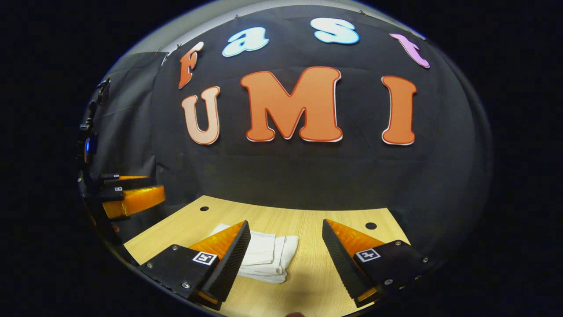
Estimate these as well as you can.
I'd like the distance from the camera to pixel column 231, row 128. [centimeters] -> 53 cm
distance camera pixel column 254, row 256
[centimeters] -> 33 cm
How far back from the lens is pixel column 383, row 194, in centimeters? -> 50 cm
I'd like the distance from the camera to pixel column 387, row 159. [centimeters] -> 44 cm
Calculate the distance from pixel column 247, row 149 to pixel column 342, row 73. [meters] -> 0.49 m
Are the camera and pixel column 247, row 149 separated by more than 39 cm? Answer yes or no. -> yes
